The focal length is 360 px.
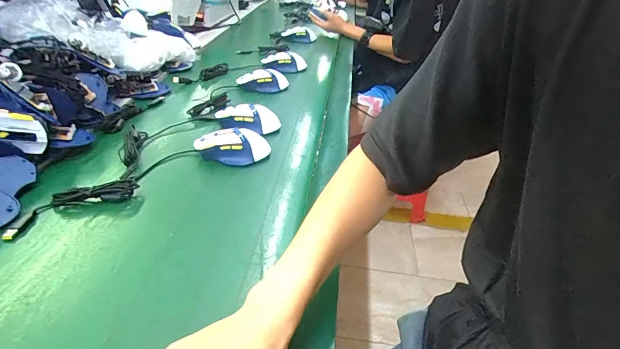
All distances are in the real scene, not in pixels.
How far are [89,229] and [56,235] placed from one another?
35mm

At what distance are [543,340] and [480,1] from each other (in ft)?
0.812

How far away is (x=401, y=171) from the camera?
0.366m

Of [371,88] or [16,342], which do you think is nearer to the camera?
[16,342]

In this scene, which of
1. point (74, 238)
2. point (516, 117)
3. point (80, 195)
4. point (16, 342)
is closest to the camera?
point (516, 117)

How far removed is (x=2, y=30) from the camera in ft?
2.110

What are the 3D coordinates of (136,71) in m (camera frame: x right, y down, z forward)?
(-0.375, -0.222, 0.774)

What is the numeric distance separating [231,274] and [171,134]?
335mm

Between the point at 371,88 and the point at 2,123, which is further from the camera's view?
the point at 371,88

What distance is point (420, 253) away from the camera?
1.458 metres

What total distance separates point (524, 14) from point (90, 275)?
0.455 metres

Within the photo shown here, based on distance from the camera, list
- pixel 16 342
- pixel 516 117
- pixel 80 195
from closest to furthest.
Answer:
1. pixel 516 117
2. pixel 16 342
3. pixel 80 195

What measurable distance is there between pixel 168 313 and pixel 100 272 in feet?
0.316

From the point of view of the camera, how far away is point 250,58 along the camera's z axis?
103.3 centimetres

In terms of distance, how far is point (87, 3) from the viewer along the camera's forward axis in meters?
0.748

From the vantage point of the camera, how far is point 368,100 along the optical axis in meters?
1.272

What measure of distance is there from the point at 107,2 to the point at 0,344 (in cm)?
75.8

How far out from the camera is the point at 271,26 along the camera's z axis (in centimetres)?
182.6

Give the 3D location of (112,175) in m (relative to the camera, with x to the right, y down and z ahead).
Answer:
(-0.300, 0.001, 0.544)

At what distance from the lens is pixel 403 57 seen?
3.901ft

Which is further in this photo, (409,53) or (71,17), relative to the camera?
(409,53)

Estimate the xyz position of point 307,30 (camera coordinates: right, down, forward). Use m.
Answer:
(-0.009, -0.497, 1.235)

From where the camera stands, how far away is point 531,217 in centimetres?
23.8
